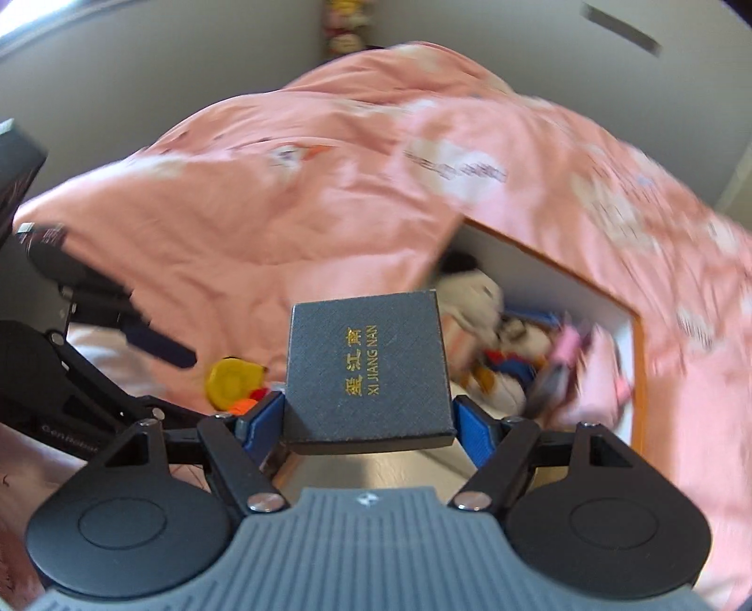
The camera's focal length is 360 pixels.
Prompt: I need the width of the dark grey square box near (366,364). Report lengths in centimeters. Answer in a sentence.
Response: The width of the dark grey square box near (366,364) is 6.4 centimeters.

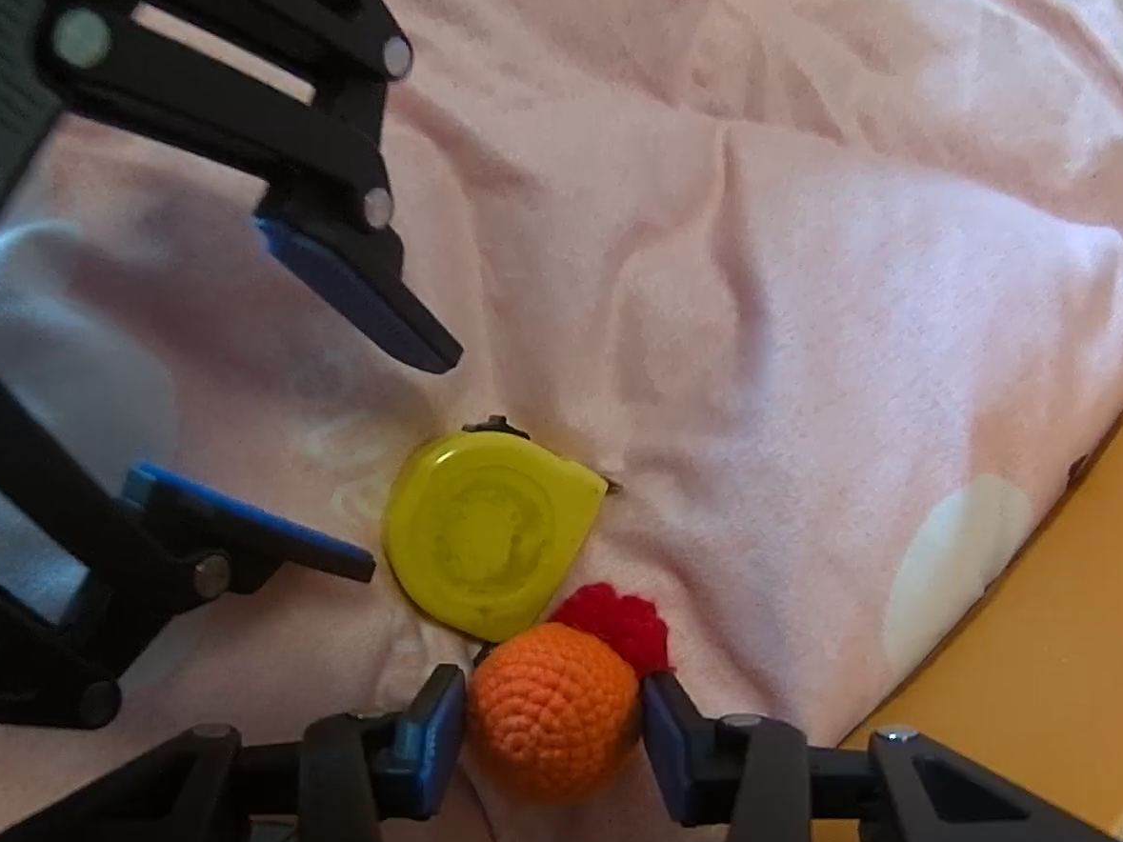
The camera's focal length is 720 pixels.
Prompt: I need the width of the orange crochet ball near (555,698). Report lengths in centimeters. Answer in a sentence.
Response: The width of the orange crochet ball near (555,698) is 3.5 centimeters.

